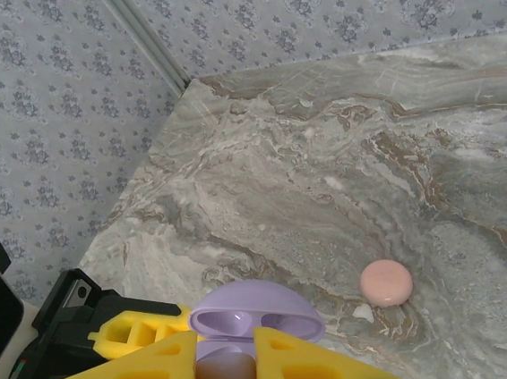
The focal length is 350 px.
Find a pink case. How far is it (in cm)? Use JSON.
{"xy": [386, 282], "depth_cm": 35.1}
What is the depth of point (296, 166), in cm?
51.7
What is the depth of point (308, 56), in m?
0.645
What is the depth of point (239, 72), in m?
0.735
